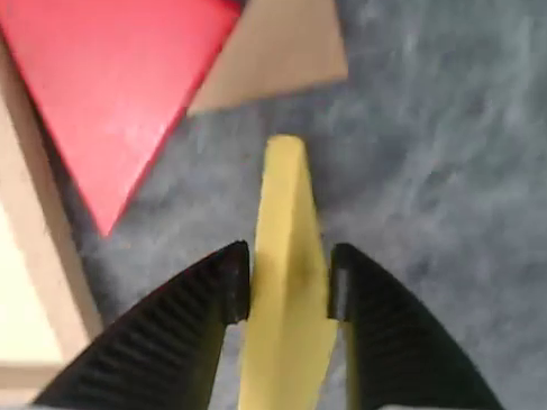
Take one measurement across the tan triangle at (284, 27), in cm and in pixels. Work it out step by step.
Physical size ≈ 2.4 cm
Edges: (246, 6), (347, 64)
Size in pixels = √((347 - 246)² + (64 - 6)²) = 116 px
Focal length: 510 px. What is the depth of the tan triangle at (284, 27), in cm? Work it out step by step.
Distance from the camera = focal length × physical size / size in pixels = 510 × 2.4 / 116 = 10.6 cm
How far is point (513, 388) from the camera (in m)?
0.165
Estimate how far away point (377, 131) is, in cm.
12.2
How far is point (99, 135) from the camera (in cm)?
11.7
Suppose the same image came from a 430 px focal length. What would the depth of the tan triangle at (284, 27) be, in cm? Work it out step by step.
Distance from the camera = focal length × physical size / size in pixels = 430 × 2.4 / 116 = 8.9 cm
